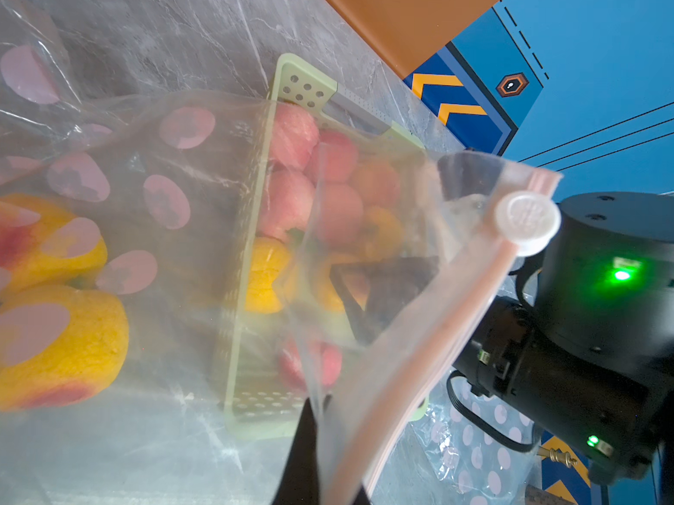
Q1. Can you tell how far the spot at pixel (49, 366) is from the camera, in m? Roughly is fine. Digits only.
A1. 0.16

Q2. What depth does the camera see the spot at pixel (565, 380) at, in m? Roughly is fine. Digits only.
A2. 0.16

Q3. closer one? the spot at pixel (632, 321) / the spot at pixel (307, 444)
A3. spot at pixel (307, 444)

